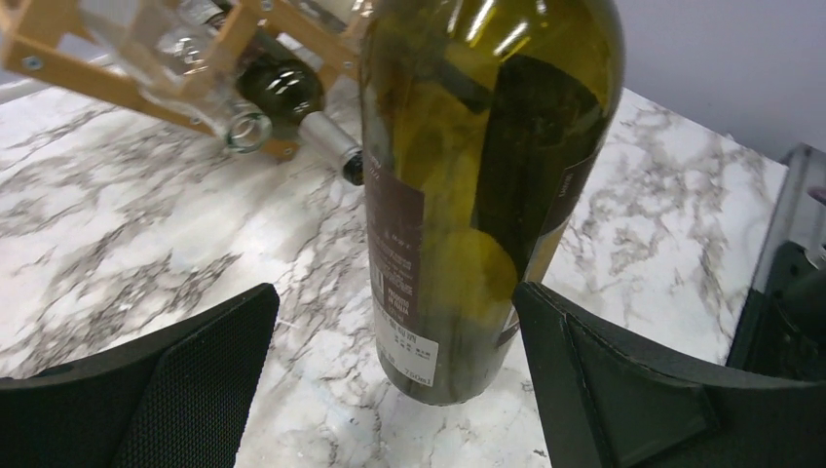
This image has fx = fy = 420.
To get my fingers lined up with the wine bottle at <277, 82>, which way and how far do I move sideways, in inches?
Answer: Left 4.2 in
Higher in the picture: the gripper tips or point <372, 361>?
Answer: The gripper tips
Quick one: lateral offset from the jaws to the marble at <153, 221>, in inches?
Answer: Left 8.9 in
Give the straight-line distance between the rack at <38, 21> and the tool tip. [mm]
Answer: Roughly 268 mm
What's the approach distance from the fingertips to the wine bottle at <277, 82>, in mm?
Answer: Roughly 244 mm
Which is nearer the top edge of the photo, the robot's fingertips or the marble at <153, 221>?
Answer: The marble at <153, 221>
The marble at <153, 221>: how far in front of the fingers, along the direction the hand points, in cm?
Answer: Roughly 17.2 cm
